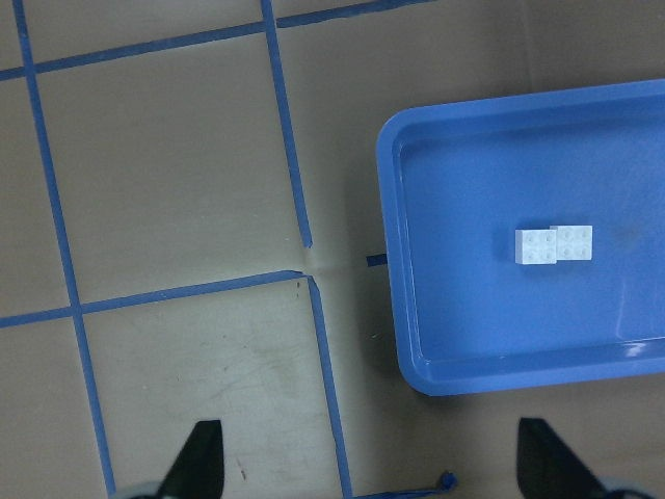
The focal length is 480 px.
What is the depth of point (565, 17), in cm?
45.5
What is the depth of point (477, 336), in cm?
47.7
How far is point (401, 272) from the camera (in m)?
0.443
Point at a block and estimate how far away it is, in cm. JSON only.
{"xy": [534, 244], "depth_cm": 44.9}
